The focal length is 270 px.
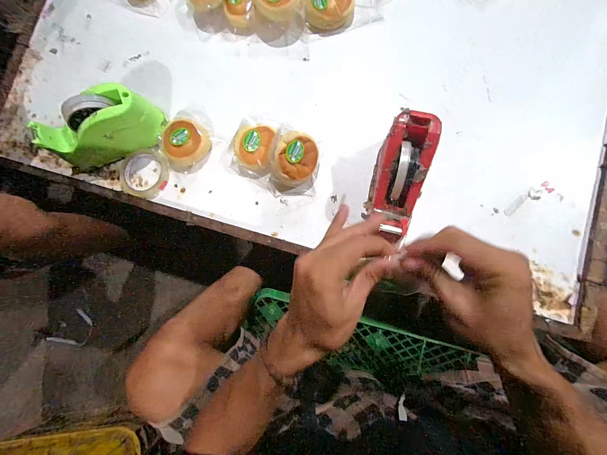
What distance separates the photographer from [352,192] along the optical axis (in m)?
0.49

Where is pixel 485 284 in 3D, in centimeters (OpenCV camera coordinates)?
(14.8, 4.6, 21.7)

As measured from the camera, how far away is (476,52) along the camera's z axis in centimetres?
49.3

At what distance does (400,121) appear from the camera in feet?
1.28

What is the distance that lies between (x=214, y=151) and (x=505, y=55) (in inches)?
22.47

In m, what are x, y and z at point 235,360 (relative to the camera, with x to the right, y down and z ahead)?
(-0.113, 0.222, 0.446)

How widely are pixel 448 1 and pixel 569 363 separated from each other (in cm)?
63.4

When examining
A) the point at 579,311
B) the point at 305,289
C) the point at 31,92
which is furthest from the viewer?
the point at 31,92

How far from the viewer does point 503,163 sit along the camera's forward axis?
0.47 meters

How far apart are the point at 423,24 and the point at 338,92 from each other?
201 mm

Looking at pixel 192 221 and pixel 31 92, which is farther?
pixel 31 92

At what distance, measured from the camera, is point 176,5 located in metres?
0.55

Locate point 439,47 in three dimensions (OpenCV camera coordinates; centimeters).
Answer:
(25.6, -33.9, 50.1)

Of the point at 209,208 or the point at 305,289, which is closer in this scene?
the point at 305,289

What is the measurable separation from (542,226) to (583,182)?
0.10 m

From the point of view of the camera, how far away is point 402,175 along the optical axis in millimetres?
382

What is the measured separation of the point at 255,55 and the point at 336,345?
1.829ft

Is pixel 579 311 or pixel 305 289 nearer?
pixel 305 289

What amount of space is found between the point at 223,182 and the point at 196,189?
5.4cm

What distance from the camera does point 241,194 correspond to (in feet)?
1.68

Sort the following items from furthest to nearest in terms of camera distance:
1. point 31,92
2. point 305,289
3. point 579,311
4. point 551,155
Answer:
1. point 31,92
2. point 551,155
3. point 579,311
4. point 305,289

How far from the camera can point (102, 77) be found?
55.9cm

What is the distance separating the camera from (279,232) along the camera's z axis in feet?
1.61
